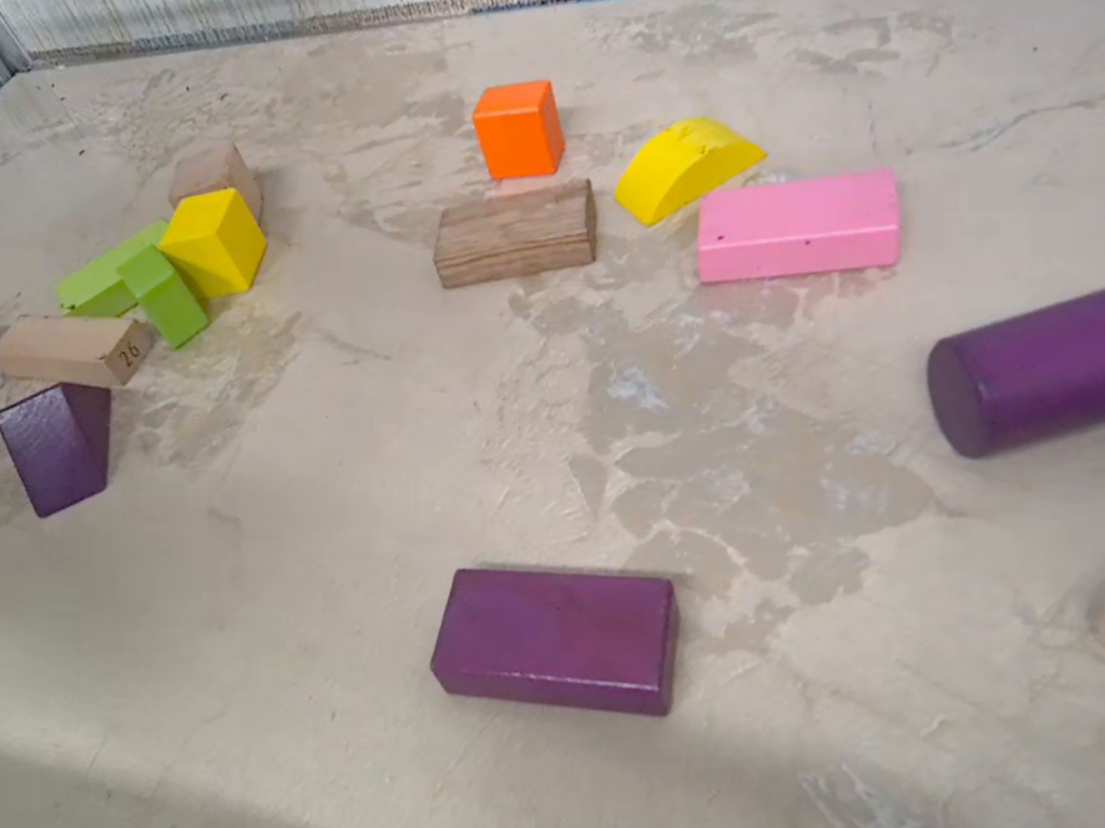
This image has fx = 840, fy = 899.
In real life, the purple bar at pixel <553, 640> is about 6 centimeters long.
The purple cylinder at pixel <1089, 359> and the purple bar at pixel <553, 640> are 14 centimeters apart.
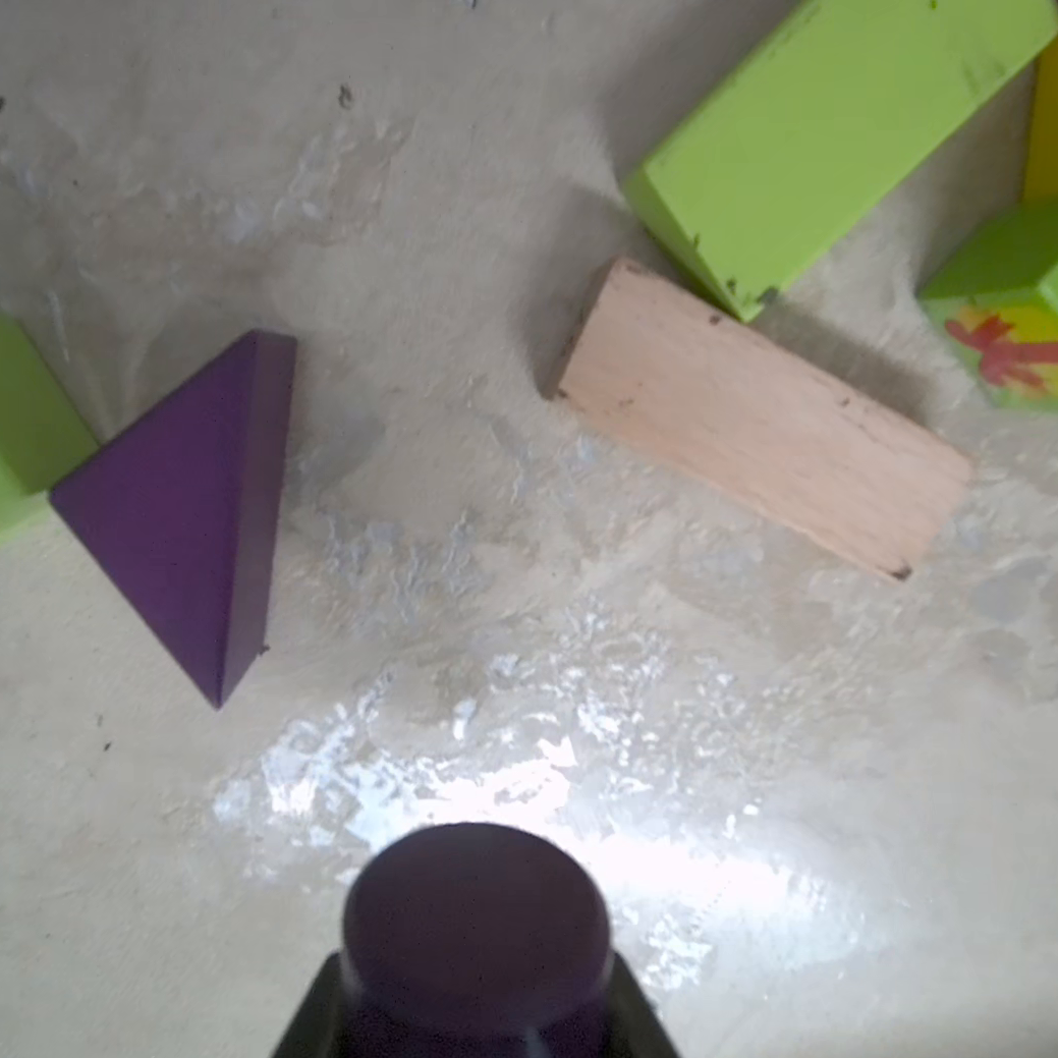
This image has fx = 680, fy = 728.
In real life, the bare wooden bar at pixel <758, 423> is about 7 centimeters long.
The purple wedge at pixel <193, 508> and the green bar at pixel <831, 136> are 11 centimeters apart.
